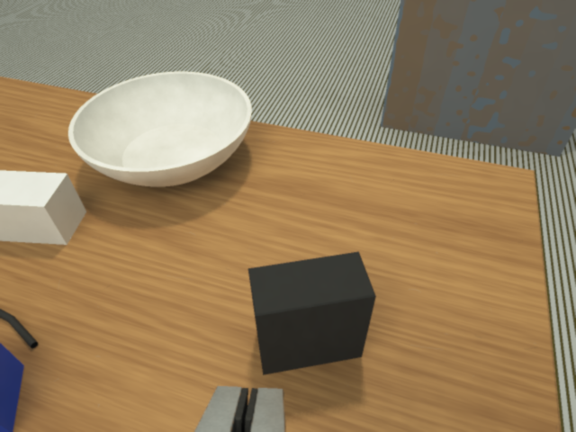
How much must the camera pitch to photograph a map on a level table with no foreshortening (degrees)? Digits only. 44
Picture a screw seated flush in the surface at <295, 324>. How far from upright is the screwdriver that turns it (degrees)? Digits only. 90
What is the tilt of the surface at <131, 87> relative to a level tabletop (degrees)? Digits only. 74
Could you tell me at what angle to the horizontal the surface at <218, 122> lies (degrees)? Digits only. 44
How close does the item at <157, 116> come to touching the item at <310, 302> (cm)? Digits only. 13
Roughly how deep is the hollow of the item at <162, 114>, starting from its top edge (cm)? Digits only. 4
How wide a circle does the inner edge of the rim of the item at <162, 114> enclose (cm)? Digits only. 16
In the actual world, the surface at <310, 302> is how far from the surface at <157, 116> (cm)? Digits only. 32
